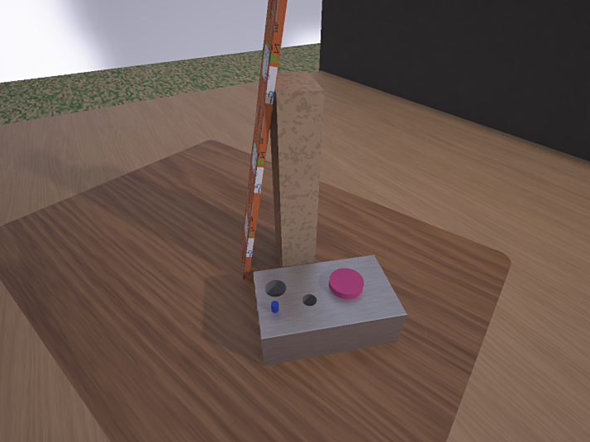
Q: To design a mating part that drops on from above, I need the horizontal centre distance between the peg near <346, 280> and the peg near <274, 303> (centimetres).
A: Approx. 6.4 centimetres.
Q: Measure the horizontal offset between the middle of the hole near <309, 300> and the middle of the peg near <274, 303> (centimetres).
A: Approx. 2.9 centimetres.
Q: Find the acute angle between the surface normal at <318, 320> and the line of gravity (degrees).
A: Approx. 0 degrees.
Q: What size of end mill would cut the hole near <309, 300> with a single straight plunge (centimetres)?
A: Approx. 1.2 centimetres.
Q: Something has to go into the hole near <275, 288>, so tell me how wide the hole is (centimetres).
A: Approx. 1.8 centimetres.
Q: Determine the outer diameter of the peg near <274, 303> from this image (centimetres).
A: Approx. 0.6 centimetres.
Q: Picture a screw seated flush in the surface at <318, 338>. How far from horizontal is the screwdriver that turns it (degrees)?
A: Approx. 0 degrees.
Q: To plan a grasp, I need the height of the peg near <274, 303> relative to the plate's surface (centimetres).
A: Approx. 0.8 centimetres.
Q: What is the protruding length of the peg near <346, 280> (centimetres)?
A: Approx. 0.6 centimetres.
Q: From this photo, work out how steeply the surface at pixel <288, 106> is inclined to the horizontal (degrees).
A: Approx. 90 degrees.
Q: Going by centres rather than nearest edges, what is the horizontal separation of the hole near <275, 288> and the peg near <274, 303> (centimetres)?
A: Approx. 2.2 centimetres.
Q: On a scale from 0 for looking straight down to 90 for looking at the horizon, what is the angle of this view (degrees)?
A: Approx. 52 degrees.
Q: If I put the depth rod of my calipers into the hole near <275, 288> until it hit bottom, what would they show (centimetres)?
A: Approx. 1.9 centimetres.
